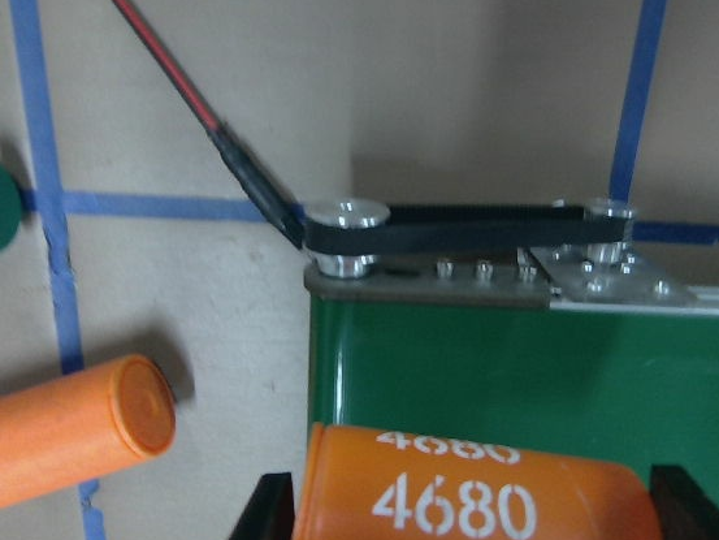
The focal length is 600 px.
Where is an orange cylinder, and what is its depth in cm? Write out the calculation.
Position in the image: (99, 420)
Opposite edges: (62, 378), (94, 476)
Span in pixels = √((94 - 62)² + (476 - 378)²) = 103 px
True span ≈ 4.2 cm
Distance from the camera = focal length × true span / span in pixels = 600 × 4.2 / 103 = 24.5 cm
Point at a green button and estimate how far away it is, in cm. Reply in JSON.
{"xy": [9, 197], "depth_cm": 23.6}
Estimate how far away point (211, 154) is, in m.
0.24
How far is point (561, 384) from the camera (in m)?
0.21
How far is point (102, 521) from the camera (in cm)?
30.5
